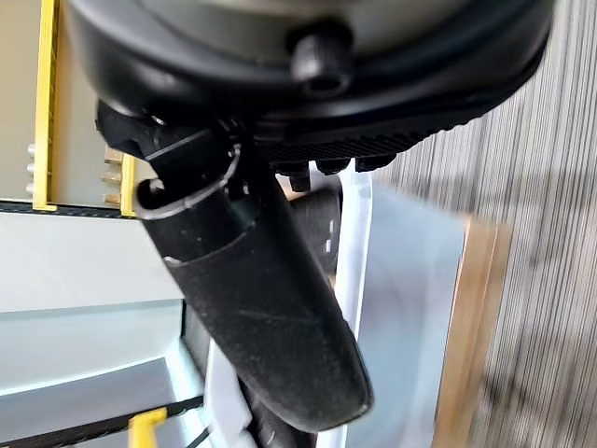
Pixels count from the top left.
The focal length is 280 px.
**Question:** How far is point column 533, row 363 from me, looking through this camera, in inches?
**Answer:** I'd estimate 18.4 in.

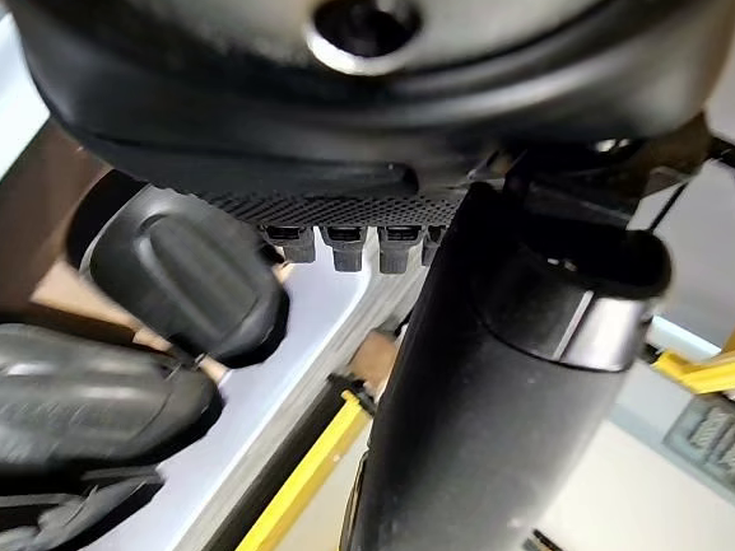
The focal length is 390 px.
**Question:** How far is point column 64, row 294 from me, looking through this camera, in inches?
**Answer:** I'd estimate 10.7 in.

